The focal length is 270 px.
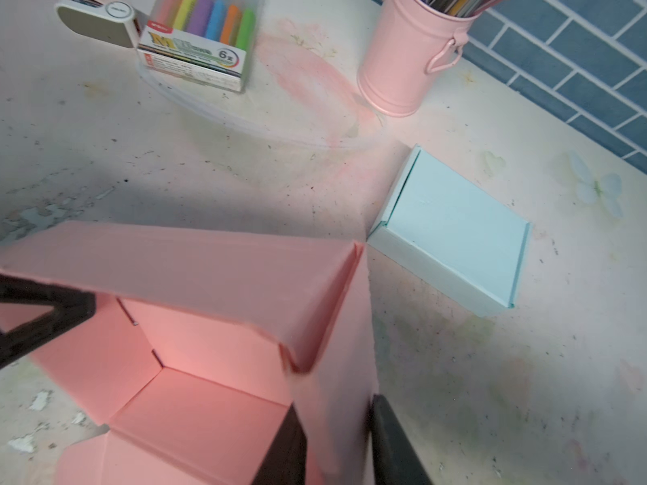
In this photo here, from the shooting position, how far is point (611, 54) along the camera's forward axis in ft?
1.256

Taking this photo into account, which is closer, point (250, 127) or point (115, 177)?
point (115, 177)

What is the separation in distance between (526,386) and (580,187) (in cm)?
30.8

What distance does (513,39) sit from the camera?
418 mm

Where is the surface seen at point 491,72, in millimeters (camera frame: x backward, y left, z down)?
(-465, -287, -270)

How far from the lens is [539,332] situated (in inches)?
12.03

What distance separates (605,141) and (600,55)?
6.14 inches

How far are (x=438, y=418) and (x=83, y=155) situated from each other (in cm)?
39.8

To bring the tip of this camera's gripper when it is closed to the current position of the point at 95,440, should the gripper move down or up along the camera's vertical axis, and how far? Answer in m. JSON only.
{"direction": "down", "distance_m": 0.076}

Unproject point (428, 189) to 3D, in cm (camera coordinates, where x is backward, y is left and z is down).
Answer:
(-28.0, -10.9, -5.0)

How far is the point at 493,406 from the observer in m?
0.265

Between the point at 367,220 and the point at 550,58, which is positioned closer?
the point at 367,220

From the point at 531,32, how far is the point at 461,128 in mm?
181

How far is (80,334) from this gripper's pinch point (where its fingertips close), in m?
0.134

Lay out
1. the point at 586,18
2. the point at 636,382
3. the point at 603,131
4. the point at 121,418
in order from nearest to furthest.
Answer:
the point at 121,418, the point at 636,382, the point at 586,18, the point at 603,131

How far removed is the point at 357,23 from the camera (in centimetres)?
40.1

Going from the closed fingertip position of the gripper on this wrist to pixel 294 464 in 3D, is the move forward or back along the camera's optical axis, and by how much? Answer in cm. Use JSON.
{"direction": "back", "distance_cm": 2.7}

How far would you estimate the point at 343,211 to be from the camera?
0.979ft

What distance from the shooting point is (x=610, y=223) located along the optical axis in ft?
1.295

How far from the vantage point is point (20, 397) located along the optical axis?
7.74 inches

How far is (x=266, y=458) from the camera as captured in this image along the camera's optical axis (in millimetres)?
67

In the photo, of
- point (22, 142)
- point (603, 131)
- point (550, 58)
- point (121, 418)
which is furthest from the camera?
point (603, 131)

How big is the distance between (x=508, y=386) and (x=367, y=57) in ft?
1.256

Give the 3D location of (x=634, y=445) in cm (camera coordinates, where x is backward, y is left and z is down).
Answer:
(-28.7, -35.6, 21.8)

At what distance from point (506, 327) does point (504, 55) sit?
40.5 centimetres

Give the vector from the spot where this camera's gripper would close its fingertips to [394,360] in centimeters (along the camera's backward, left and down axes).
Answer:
(-16.7, -6.6, 5.3)
